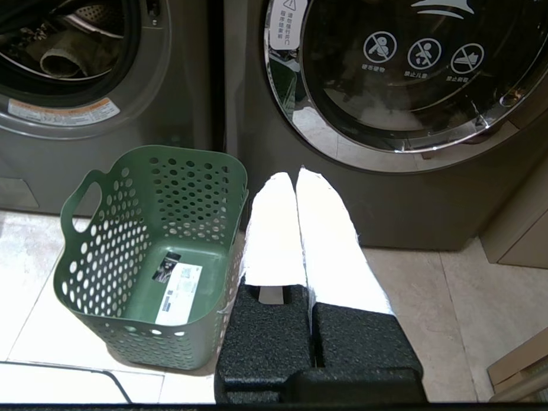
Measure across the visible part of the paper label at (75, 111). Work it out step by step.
True size ≈ 24.1 cm
Opposite edges: (10, 113), (119, 111)
Apparent size = sqrt((119 - 10)^2 + (113 - 111)^2) = 109 px
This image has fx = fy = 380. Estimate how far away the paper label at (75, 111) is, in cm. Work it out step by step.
Depth = focal length * true size / apparent size = 380 * 24.1 / 109 = 84.0 cm
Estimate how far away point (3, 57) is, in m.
0.818
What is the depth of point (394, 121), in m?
0.742
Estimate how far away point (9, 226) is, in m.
1.008
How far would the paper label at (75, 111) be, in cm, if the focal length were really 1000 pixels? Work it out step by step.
Depth = focal length * true size / apparent size = 1000 * 24.1 / 109 = 221.1 cm
